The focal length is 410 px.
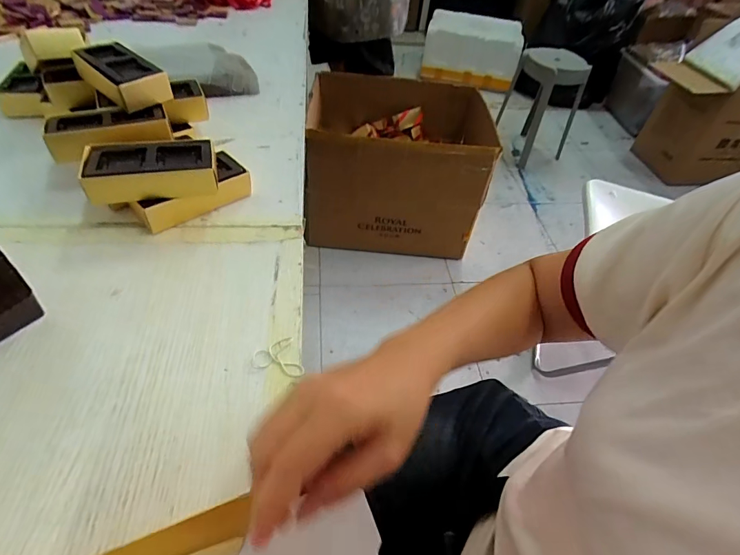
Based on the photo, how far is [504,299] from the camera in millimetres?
345

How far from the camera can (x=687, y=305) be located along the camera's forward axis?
0.226 metres

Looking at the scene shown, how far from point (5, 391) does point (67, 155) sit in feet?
0.782

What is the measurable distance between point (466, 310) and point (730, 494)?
0.185 meters

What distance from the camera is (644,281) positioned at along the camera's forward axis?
0.847 ft

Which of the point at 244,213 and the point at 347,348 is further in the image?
the point at 347,348

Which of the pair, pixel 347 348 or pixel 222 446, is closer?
pixel 222 446

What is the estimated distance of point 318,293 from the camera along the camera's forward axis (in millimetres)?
1325

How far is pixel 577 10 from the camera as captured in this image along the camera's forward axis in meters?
2.293

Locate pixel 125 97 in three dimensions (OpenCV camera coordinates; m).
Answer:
(-0.260, -0.192, 0.435)

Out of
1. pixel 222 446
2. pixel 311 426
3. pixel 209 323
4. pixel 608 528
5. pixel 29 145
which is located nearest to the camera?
pixel 311 426

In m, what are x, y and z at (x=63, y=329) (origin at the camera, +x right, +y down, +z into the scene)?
(-0.252, 0.043, 0.335)

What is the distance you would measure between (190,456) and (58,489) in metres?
0.078

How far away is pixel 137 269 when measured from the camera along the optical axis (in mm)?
384

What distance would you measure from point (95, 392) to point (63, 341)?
6.1cm

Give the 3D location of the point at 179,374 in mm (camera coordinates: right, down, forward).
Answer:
(-146, 75, 314)

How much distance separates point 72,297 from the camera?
0.357 m

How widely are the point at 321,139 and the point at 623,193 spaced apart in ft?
2.703

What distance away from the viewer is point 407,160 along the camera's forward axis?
116.9cm

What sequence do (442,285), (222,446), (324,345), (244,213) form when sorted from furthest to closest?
(442,285) → (324,345) → (244,213) → (222,446)

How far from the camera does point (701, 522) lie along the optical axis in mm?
180

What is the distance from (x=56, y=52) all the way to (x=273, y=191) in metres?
0.286

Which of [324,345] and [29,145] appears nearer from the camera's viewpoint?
[29,145]
